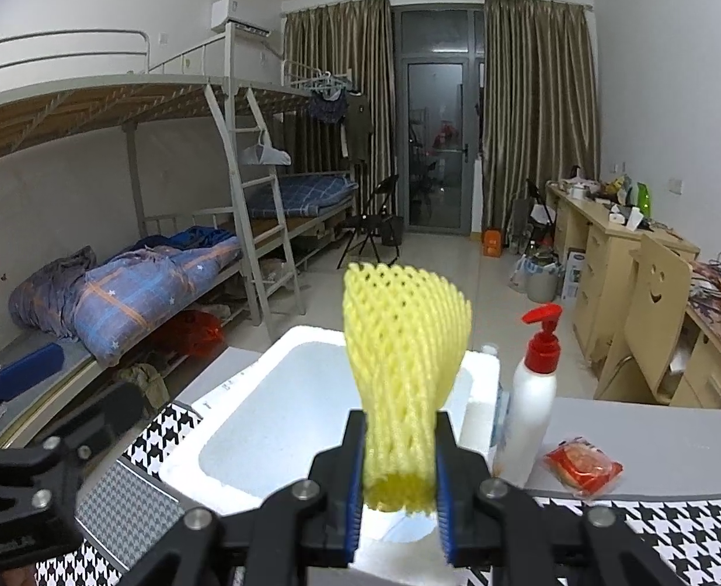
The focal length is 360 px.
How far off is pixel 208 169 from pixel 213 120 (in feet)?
1.51

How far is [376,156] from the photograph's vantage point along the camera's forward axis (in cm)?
356.0

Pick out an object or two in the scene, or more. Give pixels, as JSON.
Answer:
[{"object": "yellow foam net", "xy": [406, 363]}]

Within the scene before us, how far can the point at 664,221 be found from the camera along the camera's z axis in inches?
61.40

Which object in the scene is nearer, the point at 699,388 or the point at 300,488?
the point at 300,488

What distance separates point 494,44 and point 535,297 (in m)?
2.56

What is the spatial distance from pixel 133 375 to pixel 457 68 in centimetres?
378.9

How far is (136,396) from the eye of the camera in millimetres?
119

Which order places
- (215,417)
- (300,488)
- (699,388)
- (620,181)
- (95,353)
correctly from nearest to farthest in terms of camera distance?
1. (300,488)
2. (215,417)
3. (699,388)
4. (95,353)
5. (620,181)

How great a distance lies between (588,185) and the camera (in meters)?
2.27

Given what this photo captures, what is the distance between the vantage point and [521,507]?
61 mm

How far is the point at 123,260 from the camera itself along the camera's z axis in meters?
1.25

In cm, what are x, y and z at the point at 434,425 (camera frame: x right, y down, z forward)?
(2.2, 3.9, 10.0)

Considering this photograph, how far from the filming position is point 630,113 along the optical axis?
1.94 m

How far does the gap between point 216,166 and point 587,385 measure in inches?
126.83

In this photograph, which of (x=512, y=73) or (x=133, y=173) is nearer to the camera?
(x=133, y=173)

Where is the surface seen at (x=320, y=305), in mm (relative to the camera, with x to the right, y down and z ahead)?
(-270, 81, 2429)

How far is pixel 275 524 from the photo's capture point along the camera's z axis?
62 mm
